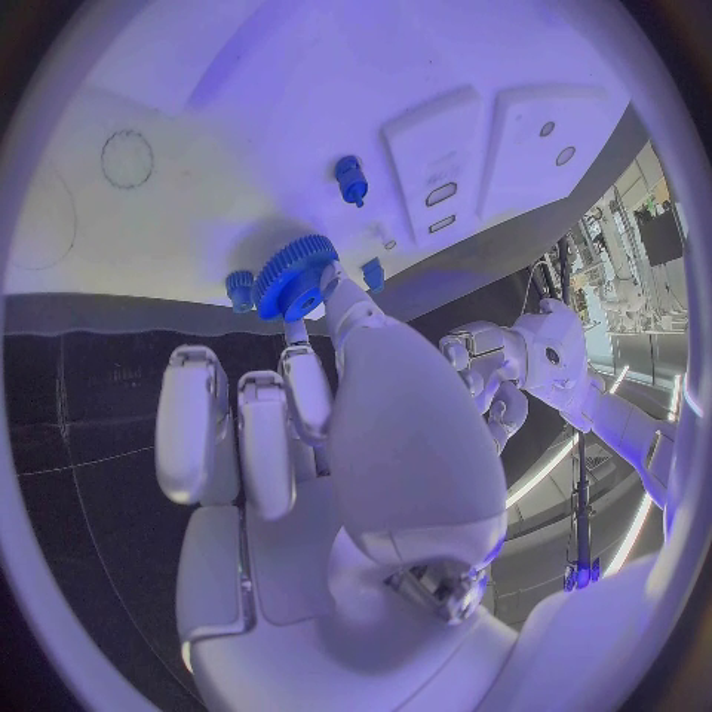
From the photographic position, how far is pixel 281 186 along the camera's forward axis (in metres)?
0.09

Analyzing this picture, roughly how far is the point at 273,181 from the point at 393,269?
0.17 m

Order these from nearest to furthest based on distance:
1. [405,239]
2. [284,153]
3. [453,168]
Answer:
[284,153], [453,168], [405,239]

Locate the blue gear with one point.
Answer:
(294, 275)

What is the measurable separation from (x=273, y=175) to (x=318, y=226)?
4.8 centimetres

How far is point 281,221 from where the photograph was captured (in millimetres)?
108

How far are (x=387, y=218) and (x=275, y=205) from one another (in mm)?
85

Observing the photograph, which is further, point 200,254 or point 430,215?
point 430,215

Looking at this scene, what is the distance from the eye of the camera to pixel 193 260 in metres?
0.10

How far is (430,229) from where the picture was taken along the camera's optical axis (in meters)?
0.15

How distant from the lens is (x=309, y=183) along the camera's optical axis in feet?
0.29

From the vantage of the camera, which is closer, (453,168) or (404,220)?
(453,168)

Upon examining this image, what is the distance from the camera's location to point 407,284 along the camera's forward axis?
0.983 feet

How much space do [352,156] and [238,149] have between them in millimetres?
55

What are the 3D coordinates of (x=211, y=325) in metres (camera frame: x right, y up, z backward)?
(-0.157, 0.027, -0.195)

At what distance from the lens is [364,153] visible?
3.23 inches

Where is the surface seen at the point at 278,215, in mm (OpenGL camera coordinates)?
(-42, 66, -102)

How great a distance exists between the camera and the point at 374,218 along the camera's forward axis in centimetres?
13.5
